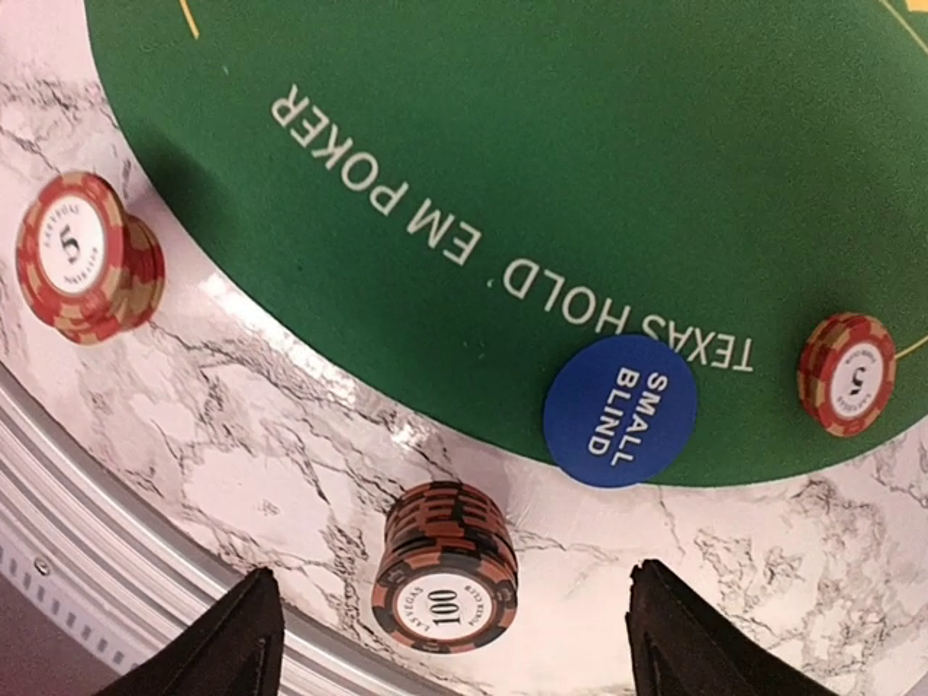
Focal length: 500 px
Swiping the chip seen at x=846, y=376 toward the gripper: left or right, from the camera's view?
left
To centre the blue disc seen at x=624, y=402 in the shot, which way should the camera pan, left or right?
right
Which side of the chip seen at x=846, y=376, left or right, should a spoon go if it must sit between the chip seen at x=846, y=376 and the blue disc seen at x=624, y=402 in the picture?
left
